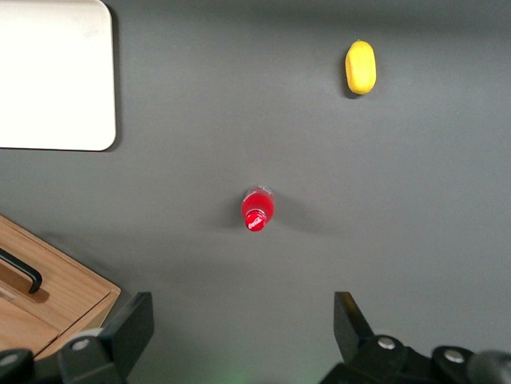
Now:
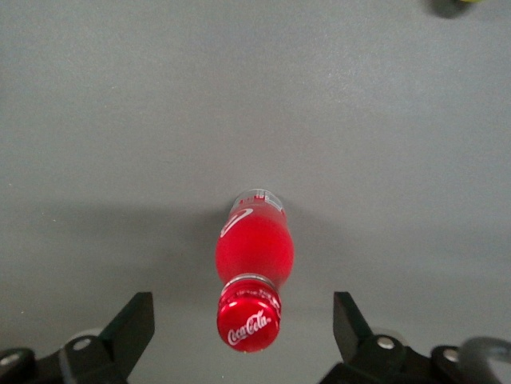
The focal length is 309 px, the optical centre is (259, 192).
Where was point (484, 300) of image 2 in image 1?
[382, 245]
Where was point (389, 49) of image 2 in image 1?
[324, 114]
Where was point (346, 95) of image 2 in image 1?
[304, 137]
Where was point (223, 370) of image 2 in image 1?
[240, 284]
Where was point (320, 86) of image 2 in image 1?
[290, 133]
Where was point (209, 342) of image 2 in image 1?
[233, 267]
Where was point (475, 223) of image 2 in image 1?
[374, 203]
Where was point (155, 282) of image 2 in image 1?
[205, 234]
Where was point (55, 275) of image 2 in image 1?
[153, 229]
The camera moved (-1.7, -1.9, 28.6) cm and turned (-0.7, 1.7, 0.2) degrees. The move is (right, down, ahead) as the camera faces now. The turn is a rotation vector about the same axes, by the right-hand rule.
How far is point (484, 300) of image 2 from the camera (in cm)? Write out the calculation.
Same point in image 1: (382, 245)
Lens distortion: small
With the camera's turn undone = (382, 245) rotated by (0.7, -1.7, -0.2) degrees = (371, 240)
Shift in x = 371 − 484 = -113 px
Pixels from centre = 371 − 259 = 112 px
Depth = (focal length × move right − pixels from centre × move ahead) ÷ shift = (309 × (-1.7) − 112 × 28.6) ÷ (-113) = (-525.3 − 3203.2) ÷ (-113) = -3728.5 ÷ (-113) = 33.0 cm
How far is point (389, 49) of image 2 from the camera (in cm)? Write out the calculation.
Same point in image 1: (324, 114)
Lens distortion: small
With the camera's turn undone = (324, 114) rotated by (0.7, -1.7, -0.2) degrees = (314, 110)
Shift in x = 314 − 389 = -75 px
Pixels from centre = 314 − 259 = 55 px
Depth = (focal length × move right − pixels from centre × move ahead) ÷ shift = (309 × (-1.7) − 55 × 28.6) ÷ (-75) = (-525.3 − 1573) ÷ (-75) = -2098.3 ÷ (-75) = 28.0 cm
